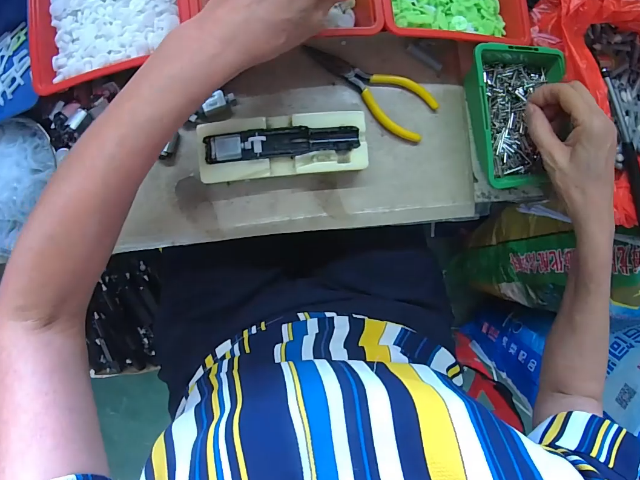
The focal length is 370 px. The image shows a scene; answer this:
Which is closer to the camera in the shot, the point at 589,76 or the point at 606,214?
the point at 606,214

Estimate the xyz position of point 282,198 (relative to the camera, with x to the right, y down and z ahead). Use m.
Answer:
(-0.031, -0.035, 0.313)

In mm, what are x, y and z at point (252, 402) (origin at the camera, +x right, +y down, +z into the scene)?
(-42, 103, 219)

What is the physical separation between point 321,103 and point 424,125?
9.5 cm

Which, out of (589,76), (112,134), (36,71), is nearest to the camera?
(112,134)

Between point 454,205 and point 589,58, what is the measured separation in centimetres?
22.0

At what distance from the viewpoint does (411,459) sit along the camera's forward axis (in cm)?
18.1

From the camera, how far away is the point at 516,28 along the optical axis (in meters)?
0.266

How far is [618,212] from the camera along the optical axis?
30.0 centimetres

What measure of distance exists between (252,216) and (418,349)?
202 millimetres

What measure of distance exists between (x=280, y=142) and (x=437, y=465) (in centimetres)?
25.0

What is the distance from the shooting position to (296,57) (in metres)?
0.293

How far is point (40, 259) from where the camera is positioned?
0.171 metres

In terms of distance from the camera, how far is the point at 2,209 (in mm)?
265

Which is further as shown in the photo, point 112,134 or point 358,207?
point 358,207

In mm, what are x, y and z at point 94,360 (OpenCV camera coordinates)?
(-432, 227, 596)

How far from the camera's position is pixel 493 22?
0.276 meters

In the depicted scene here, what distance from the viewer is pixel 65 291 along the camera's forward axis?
0.601ft

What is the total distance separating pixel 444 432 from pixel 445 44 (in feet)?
1.053

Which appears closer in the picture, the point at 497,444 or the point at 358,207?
the point at 497,444

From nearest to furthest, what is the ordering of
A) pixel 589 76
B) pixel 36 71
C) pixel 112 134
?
pixel 112 134 → pixel 36 71 → pixel 589 76

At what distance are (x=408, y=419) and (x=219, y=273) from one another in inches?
11.68

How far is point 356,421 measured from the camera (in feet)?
0.661
